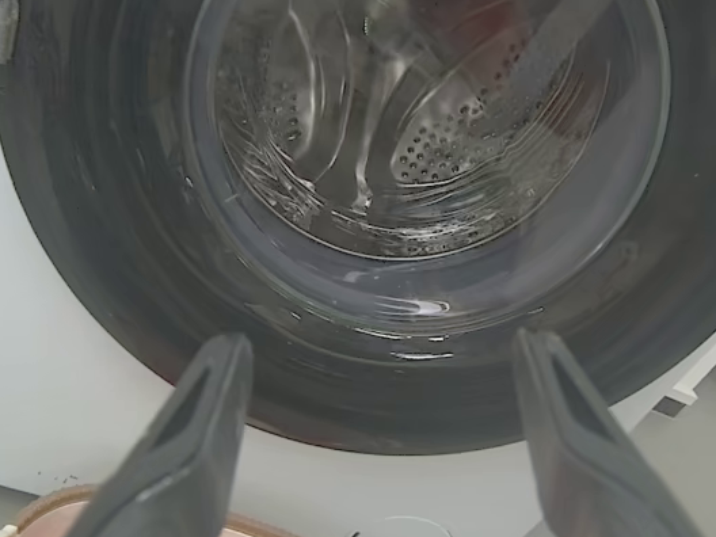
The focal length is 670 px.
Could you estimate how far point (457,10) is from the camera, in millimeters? 417
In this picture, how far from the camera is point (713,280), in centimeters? 43.4
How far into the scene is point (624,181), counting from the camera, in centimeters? 44.5
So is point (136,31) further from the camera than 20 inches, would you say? no
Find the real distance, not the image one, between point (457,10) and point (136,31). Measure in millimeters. 190
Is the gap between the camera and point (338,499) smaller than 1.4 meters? yes
